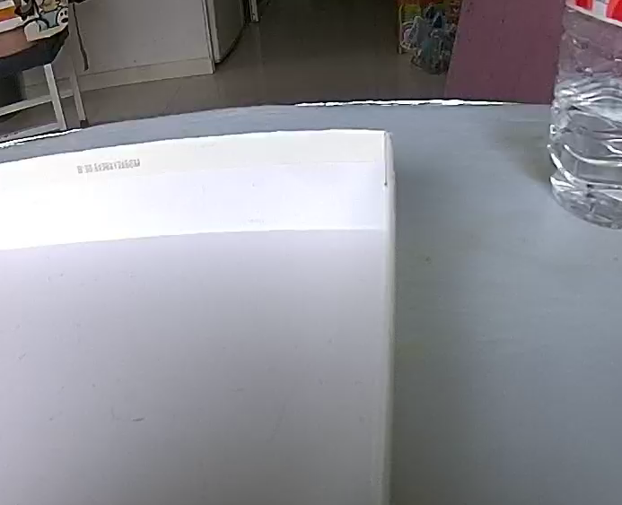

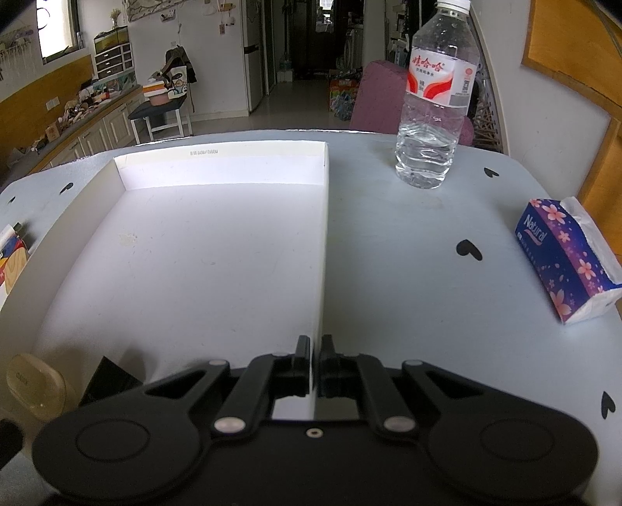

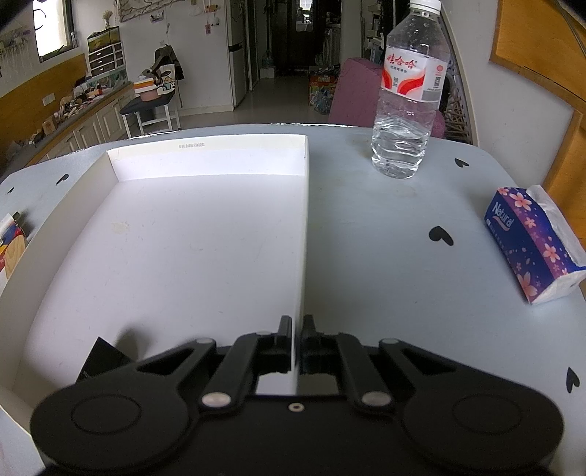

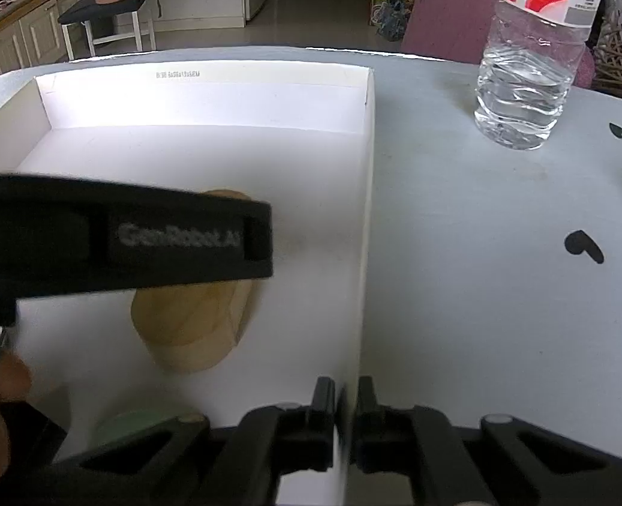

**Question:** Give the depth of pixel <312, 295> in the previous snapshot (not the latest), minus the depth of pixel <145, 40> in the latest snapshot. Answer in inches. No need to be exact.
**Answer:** -75 inches

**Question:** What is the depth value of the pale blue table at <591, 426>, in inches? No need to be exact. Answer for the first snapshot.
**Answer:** approx. 8 inches

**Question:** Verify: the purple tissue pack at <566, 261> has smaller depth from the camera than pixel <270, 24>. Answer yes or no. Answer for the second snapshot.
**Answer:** yes

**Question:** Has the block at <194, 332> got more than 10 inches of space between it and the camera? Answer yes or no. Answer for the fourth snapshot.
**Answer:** no

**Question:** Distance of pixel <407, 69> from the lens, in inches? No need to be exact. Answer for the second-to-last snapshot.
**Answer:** approx. 8 inches

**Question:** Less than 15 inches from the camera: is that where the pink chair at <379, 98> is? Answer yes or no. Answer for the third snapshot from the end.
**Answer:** no

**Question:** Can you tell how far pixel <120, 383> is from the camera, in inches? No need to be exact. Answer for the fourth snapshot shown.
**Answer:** approx. 7 inches

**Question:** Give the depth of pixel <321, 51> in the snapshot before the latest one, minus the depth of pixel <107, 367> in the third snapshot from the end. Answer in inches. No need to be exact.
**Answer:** 118 inches

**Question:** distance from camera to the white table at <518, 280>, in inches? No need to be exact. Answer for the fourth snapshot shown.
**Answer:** approx. 9 inches

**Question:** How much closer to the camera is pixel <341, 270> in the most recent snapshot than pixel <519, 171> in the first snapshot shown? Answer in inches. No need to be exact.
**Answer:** 6 inches

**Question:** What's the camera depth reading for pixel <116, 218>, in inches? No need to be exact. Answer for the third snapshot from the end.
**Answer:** approx. 11 inches

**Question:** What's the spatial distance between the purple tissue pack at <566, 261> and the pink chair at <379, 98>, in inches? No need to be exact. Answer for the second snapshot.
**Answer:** approx. 32 inches

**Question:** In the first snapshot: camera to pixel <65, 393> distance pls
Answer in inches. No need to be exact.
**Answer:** approx. 10 inches

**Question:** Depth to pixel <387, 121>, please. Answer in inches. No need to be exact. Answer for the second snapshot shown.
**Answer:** approx. 29 inches

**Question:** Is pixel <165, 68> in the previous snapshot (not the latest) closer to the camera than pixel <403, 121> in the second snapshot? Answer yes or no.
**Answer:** no

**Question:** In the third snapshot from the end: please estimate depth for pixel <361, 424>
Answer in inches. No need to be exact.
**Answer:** approx. 2 inches

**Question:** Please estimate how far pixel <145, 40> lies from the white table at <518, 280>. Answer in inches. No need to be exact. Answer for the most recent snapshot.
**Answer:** approx. 96 inches

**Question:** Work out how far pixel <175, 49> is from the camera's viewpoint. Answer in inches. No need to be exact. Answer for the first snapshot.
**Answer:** approx. 106 inches

